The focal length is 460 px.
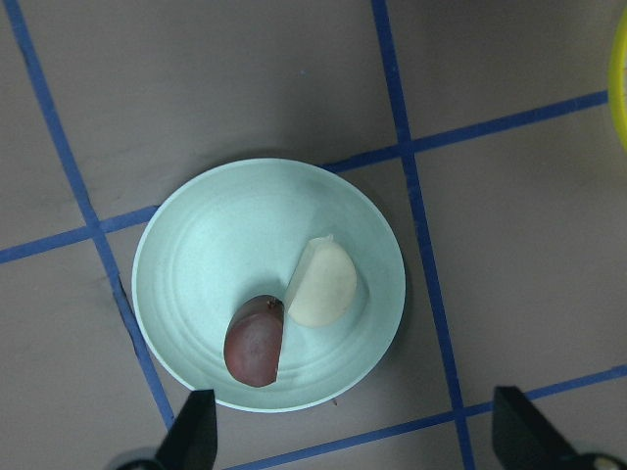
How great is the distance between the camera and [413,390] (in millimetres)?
407

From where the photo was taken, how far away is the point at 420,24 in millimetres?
312

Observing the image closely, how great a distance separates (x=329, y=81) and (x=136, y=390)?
301mm

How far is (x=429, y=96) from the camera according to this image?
0.327 metres

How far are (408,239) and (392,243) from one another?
0.025 m

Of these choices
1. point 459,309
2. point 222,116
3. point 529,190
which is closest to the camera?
point 222,116

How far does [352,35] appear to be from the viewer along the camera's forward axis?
1.022ft

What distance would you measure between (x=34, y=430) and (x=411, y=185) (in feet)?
1.275

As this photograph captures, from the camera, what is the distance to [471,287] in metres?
0.377

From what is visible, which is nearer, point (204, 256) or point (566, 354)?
point (204, 256)

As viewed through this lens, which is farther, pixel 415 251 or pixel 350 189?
pixel 415 251

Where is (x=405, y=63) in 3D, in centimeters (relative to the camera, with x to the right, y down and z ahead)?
(5.8, -11.9, 31.9)

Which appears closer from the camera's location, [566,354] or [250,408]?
[250,408]

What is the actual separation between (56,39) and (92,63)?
0.086 ft

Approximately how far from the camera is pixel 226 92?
31.9 cm

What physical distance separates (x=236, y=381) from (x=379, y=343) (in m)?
0.119

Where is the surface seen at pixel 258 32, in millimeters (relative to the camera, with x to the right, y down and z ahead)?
(-43, -136, 308)

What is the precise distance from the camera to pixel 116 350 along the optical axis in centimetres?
38.0

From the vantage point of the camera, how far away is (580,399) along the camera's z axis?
41.9 cm

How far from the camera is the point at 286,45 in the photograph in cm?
31.1

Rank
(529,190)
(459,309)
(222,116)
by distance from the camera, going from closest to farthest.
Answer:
(222,116) < (529,190) < (459,309)

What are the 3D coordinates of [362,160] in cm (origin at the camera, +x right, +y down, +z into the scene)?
(3.1, -5.5, 33.8)

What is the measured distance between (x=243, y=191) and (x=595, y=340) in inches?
12.87
